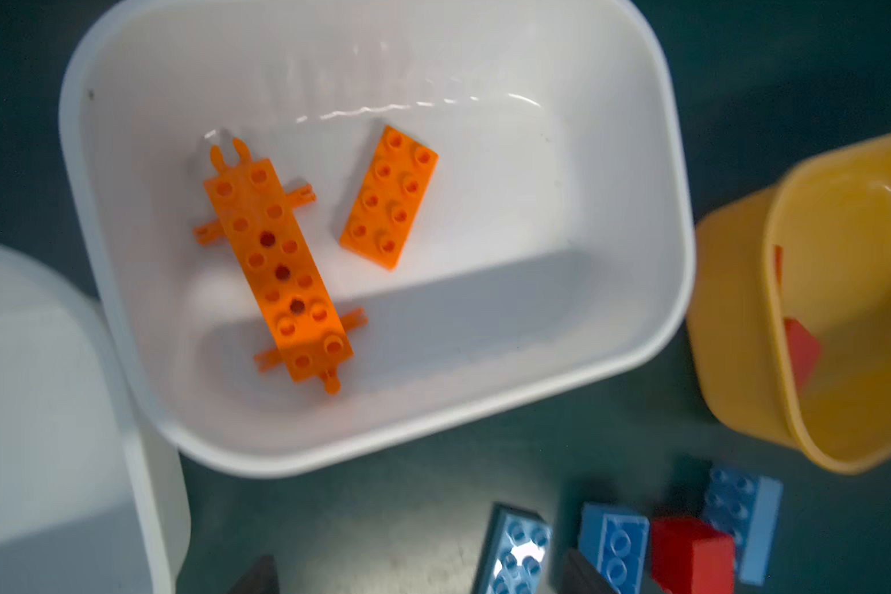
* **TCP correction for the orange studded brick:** 0.014 m to the left and 0.057 m up
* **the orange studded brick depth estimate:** 0.197 m
